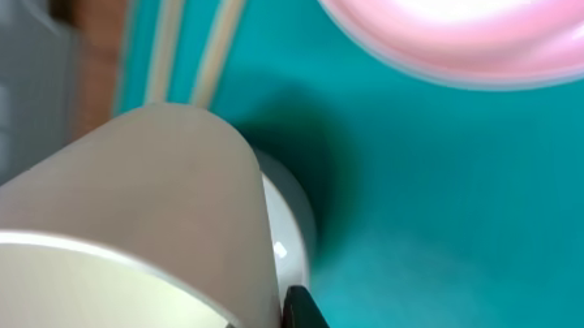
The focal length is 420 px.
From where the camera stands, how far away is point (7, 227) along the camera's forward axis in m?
0.061

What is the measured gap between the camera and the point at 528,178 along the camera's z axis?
19.6 centimetres

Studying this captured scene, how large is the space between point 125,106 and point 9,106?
0.241 feet

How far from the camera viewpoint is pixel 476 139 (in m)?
0.201

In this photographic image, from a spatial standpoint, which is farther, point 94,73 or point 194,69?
point 94,73

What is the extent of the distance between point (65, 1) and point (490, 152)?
0.277 meters

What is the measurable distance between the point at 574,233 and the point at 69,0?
32.4 centimetres

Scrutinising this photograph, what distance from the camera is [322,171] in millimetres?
235

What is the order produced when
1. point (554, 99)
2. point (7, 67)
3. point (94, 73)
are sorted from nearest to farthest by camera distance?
point (554, 99) < point (7, 67) < point (94, 73)

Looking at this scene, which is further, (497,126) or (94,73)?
(94,73)

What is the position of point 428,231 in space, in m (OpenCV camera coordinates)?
(0.069, 0.034, 0.219)

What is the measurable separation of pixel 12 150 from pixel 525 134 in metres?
0.301

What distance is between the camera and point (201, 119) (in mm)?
130

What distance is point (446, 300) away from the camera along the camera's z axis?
22.3 centimetres

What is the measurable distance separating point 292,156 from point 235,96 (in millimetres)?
49

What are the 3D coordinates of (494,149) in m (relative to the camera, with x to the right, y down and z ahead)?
(0.094, -0.007, 0.199)

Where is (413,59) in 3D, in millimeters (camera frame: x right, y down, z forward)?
(53, -46, 185)

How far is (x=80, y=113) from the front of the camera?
0.304 metres

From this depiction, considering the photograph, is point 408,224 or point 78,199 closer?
point 78,199

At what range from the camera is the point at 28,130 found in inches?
10.88

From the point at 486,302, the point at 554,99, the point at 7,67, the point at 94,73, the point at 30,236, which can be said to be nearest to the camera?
the point at 30,236

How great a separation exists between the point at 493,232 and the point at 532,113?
59 mm

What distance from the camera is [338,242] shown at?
0.240 meters
